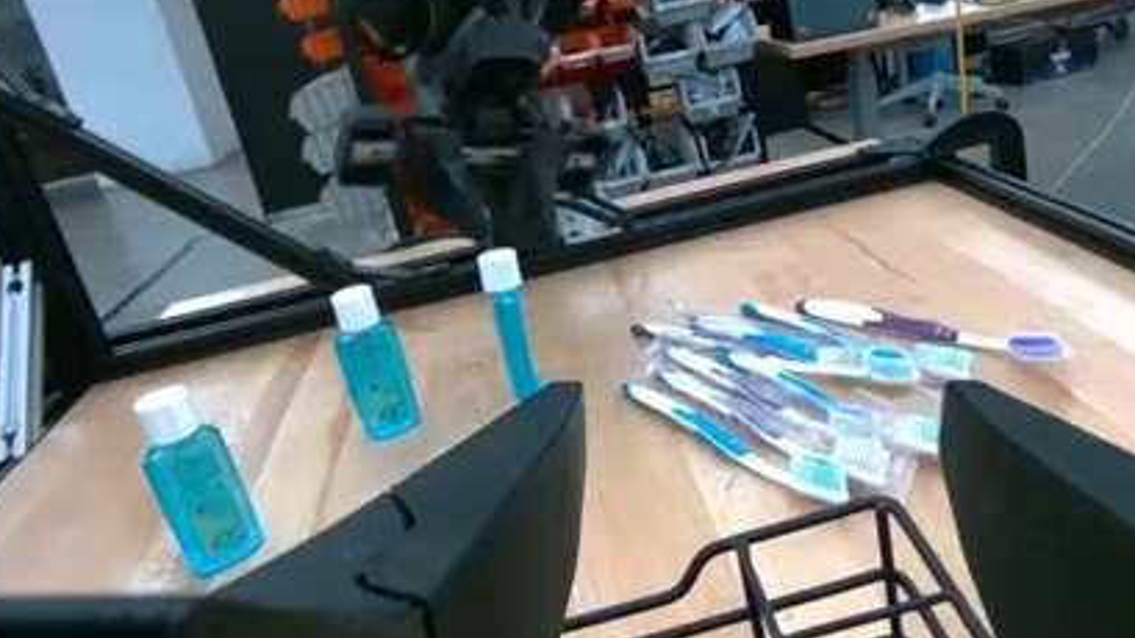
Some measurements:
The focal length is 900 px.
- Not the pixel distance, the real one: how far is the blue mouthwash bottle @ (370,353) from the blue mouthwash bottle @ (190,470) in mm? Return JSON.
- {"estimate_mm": 116}
